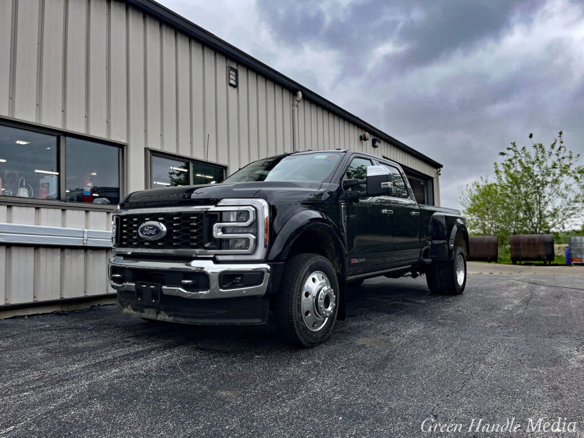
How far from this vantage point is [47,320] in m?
5.03

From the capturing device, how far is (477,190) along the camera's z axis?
24.1m

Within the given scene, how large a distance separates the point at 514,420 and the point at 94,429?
7.34ft

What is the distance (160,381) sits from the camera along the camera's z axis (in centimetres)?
285

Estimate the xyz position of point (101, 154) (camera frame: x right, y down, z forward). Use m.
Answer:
(-2.88, -0.97, 6.19)

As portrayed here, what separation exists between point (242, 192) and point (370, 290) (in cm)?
491

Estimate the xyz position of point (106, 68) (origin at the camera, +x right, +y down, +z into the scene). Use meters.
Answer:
(-2.79, -2.27, 6.16)

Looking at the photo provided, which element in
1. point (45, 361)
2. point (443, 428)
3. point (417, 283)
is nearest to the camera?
point (443, 428)

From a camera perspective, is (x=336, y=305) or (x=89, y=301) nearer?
(x=336, y=305)

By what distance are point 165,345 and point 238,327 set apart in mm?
939

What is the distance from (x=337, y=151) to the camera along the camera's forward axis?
4.81 meters

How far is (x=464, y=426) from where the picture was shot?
7.10 ft

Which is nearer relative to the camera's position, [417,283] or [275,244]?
[275,244]

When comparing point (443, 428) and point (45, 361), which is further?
point (45, 361)

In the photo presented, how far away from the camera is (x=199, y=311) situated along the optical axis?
3262mm

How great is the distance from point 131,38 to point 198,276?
500 cm

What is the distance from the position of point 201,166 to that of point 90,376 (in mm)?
5254

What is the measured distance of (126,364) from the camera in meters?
3.22

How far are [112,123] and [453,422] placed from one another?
5.97 metres

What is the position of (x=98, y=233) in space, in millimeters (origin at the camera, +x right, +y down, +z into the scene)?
(-2792, 210, 5910)

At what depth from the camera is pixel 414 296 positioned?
266 inches

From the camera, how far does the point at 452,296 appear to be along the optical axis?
22.4ft

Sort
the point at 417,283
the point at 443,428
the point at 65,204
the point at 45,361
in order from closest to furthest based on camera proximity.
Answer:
1. the point at 443,428
2. the point at 45,361
3. the point at 65,204
4. the point at 417,283
